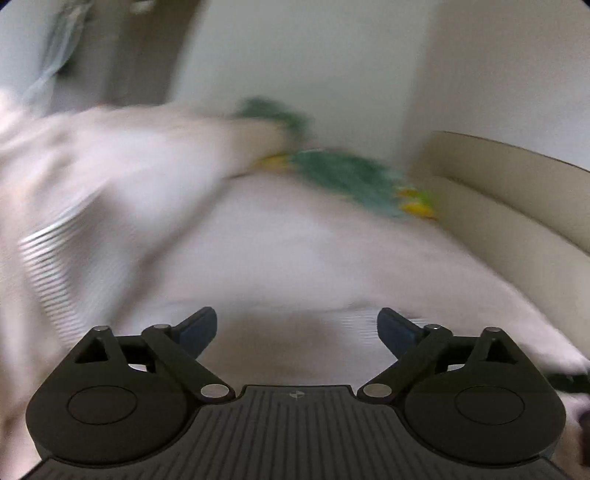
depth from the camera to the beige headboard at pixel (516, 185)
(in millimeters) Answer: 895 mm, roughly.
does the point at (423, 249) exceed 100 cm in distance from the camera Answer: no
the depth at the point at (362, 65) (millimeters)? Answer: Roughly 2115 mm from the viewpoint.
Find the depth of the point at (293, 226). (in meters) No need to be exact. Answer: It's roughly 0.61 m from the lens.
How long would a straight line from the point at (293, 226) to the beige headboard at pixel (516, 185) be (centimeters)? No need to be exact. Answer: Best guess: 102 cm.
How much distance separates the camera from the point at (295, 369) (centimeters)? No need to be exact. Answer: That's 25 cm.
